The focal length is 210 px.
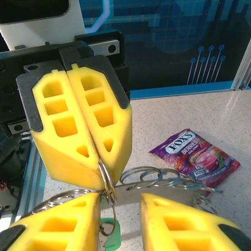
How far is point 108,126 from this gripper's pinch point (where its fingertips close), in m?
0.036

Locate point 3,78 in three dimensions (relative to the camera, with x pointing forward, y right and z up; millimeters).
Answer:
(119, -73, 28)

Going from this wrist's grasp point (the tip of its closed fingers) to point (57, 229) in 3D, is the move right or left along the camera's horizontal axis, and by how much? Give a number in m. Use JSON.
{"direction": "left", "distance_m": 0.022}

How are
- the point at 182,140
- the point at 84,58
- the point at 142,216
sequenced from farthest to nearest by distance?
the point at 182,140
the point at 84,58
the point at 142,216

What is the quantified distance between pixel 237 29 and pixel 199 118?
326mm

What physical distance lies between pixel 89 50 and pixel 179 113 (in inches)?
21.53

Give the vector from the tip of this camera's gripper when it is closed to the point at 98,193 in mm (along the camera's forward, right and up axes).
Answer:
(-5, -9, 6)

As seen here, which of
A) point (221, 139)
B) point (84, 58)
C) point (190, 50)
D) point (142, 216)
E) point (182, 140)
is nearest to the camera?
point (142, 216)

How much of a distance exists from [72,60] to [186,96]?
64.0 centimetres

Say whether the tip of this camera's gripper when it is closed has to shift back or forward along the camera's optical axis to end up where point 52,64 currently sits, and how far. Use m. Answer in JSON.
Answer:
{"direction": "forward", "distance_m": 0.026}

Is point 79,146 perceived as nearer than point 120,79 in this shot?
Yes

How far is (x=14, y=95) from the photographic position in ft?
0.419

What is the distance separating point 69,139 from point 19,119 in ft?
0.244

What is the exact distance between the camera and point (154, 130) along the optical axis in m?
0.583

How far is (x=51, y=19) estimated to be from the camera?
0.122 metres

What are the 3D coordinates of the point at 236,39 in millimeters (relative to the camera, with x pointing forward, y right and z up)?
(697, 371, 288)

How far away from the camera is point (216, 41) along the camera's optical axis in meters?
0.685

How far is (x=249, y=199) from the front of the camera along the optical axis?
1.421 ft

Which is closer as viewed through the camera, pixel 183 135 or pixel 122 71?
pixel 122 71

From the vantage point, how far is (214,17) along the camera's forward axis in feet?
2.078

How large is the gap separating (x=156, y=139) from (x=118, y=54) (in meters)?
0.424

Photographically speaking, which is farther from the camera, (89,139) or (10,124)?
(10,124)

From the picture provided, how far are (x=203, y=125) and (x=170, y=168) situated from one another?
194 mm

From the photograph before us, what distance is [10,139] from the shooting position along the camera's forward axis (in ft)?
1.256

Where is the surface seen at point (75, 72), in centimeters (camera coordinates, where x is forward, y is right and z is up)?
(11.3, -2.8, 3.0)

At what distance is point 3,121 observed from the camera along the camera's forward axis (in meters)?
0.136

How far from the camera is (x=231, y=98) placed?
70.9cm
